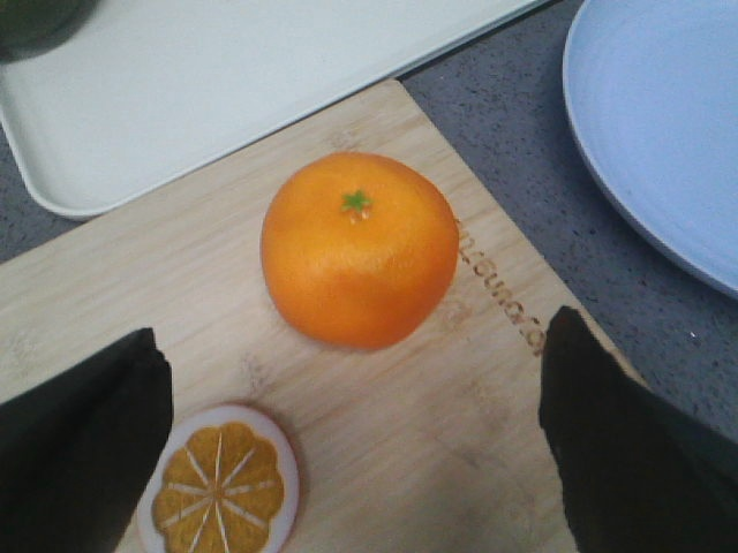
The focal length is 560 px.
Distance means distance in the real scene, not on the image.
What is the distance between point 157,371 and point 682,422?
3.21 inches

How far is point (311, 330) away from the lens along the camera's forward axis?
20.3cm

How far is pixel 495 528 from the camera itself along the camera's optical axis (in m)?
0.199

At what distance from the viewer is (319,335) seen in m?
0.205

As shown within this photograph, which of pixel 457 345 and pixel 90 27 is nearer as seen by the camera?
pixel 457 345

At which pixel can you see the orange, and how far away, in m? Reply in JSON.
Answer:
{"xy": [360, 247], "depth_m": 0.189}

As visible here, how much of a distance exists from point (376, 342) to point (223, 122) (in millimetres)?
155

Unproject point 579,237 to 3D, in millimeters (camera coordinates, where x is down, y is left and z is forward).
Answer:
(-6, -97, 263)

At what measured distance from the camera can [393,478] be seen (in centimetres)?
20.7

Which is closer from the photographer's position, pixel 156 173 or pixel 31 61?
pixel 156 173

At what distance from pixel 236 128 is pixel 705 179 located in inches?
9.04

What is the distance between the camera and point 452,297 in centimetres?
23.7

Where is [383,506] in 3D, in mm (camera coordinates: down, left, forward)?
(91, -5, 203)

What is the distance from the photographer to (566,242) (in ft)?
0.860

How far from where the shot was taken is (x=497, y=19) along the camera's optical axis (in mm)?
308

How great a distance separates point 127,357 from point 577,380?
0.241ft

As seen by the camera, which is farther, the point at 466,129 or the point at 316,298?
the point at 466,129

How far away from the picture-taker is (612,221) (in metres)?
0.268
